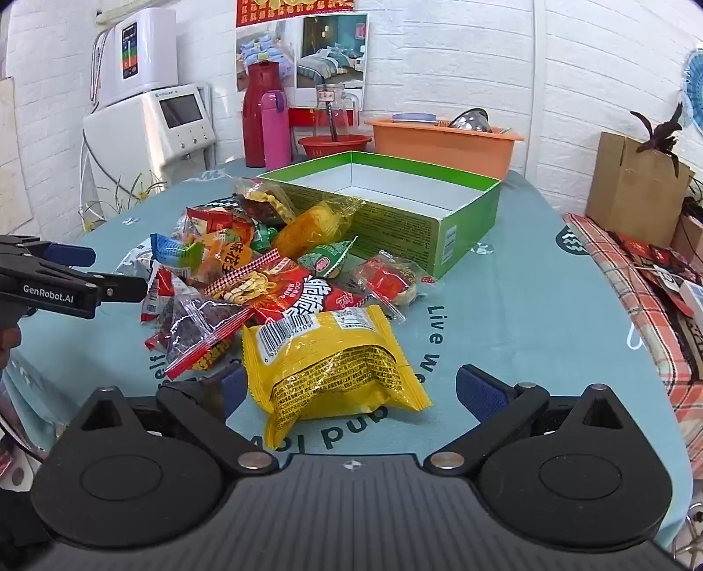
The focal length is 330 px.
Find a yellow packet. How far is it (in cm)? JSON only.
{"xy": [334, 365], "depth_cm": 16.8}
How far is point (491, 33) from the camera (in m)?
0.588
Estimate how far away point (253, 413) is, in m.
0.194
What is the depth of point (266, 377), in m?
0.181
